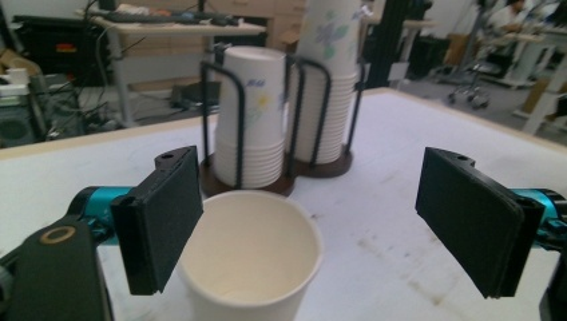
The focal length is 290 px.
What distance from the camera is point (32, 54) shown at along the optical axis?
2.071 meters

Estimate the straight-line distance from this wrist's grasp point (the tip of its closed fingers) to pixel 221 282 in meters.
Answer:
0.123

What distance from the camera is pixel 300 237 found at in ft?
0.583

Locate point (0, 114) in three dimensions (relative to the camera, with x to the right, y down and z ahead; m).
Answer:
(-1.095, -0.178, 1.116)

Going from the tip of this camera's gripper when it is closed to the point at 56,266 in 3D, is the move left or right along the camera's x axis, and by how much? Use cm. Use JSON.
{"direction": "left", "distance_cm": 5.0}

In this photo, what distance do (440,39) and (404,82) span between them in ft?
3.403

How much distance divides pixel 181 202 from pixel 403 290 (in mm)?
200

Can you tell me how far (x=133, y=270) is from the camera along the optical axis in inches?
2.74

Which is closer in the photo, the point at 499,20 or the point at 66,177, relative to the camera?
the point at 66,177

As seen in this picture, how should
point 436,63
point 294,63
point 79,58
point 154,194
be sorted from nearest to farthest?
1. point 154,194
2. point 294,63
3. point 79,58
4. point 436,63

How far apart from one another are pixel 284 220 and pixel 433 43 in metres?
4.475

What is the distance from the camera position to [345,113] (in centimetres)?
33.2

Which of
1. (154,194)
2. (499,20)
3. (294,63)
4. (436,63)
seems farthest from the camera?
(436,63)

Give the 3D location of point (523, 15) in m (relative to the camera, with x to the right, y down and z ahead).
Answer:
(2.948, -1.784, 3.547)

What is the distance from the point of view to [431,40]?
3.862 m

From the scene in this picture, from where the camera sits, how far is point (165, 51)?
6.354 feet

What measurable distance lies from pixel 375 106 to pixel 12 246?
1.930 ft

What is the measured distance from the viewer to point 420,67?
3.905 m

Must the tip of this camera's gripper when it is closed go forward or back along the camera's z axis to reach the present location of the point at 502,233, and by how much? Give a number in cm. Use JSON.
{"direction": "back", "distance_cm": 4.8}

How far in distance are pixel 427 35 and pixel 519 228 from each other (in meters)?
4.769

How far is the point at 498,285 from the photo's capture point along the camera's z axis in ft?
0.219

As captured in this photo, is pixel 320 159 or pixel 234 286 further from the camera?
pixel 320 159

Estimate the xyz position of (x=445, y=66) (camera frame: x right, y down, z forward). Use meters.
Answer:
(2.341, -1.360, 4.165)

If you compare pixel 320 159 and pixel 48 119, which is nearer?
pixel 320 159

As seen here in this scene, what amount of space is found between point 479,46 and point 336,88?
15.392 feet

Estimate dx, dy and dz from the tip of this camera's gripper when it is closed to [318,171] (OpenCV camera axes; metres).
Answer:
(0.031, 0.006, 0.226)

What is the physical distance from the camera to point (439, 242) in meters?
0.269
